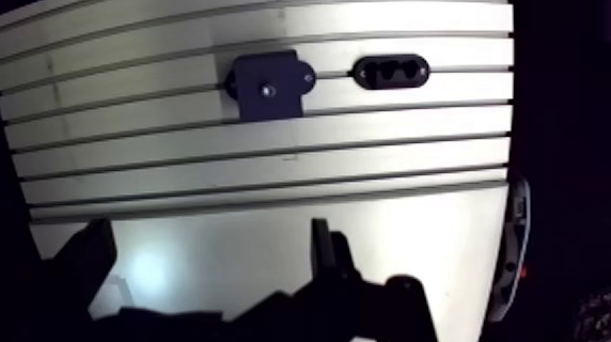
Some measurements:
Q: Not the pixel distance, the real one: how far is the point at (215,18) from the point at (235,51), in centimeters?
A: My estimate is 5.2 centimetres.
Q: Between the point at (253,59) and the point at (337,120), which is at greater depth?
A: The point at (337,120).
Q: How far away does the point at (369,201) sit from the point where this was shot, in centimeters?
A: Somewhere near 58.9 centimetres.
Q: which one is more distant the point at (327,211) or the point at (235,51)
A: The point at (327,211), I'd say.
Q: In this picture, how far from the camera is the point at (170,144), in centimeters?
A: About 55.6 centimetres from the camera.
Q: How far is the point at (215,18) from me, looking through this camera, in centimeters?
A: The camera is 49.6 centimetres from the point at (215,18).
